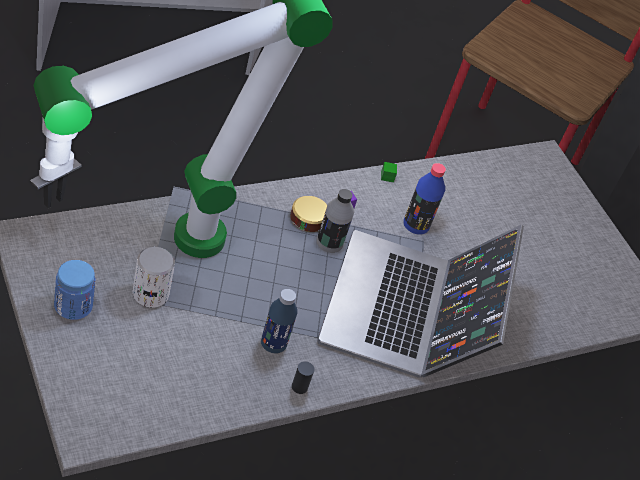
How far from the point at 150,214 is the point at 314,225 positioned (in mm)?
357

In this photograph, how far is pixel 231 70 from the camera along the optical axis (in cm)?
397.3

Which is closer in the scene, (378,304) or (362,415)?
(378,304)

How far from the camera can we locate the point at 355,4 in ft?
14.35

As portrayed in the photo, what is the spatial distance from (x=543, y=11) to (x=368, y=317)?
1.73 metres

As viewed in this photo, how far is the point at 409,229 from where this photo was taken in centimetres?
264.9

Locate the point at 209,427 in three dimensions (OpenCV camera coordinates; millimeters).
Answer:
(-208, 352, 2198)

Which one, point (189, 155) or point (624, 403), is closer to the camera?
point (624, 403)

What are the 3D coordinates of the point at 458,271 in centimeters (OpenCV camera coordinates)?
(30.0, 6.8, 253.3)

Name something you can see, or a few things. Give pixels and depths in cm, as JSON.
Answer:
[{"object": "can", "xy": [153, 277], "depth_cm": 227.9}]

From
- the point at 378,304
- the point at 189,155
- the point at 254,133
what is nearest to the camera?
the point at 254,133

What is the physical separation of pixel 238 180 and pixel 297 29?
1584 mm

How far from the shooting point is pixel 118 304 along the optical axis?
92.27 inches

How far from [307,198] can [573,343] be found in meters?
0.66

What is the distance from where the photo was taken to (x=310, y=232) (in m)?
2.58

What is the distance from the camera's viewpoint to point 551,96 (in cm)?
348.8

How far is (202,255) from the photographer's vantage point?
2458 millimetres

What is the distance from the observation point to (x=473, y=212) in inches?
107.81
